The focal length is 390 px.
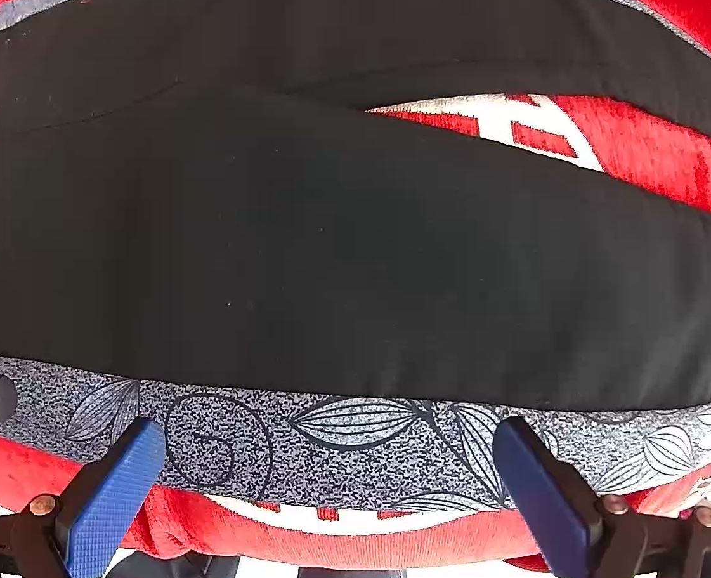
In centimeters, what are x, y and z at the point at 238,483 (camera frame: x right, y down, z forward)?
(-5.6, 9.3, 16.5)

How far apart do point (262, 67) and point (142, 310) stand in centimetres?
15.0

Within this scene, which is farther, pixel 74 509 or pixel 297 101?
pixel 297 101

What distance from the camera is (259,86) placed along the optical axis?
19.2cm

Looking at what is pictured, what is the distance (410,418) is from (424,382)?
0.057 feet

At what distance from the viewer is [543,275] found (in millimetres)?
171

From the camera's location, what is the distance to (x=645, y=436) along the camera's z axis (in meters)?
0.167

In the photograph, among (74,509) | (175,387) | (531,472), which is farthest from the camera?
(175,387)

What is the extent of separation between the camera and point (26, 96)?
0.176 metres

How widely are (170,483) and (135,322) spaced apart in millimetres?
85

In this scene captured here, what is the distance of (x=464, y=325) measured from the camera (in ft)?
0.551

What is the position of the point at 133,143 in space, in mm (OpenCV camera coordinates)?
(-123, -84, 183)

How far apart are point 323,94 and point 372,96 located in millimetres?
26

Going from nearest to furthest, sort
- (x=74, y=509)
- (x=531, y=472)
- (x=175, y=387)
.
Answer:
(x=74, y=509), (x=531, y=472), (x=175, y=387)

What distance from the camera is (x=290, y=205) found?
17.3cm

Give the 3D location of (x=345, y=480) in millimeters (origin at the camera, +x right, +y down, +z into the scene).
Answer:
(-4, 88, 165)

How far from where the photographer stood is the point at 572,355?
16.8 cm

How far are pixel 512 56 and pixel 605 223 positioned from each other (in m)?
0.112

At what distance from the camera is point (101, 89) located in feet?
0.617

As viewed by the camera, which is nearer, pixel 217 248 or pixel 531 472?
pixel 531 472

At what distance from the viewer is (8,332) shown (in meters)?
0.157

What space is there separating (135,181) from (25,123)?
119 millimetres
